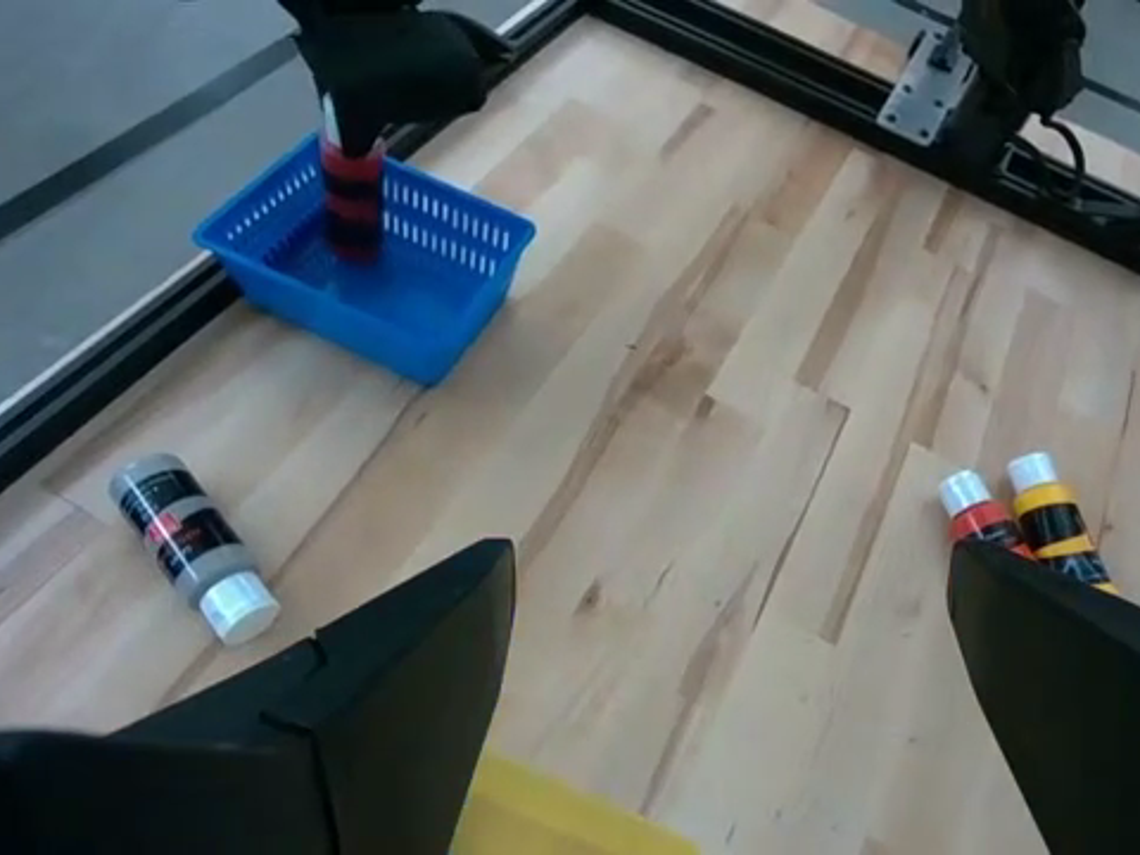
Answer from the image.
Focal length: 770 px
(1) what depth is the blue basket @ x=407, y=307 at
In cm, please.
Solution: I'd estimate 47.8 cm.
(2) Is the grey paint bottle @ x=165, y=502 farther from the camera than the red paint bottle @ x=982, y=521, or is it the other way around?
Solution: the red paint bottle
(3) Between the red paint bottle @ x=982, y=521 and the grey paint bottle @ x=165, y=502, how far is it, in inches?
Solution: About 16.7 in.
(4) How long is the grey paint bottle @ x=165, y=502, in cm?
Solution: Around 10.2 cm long.
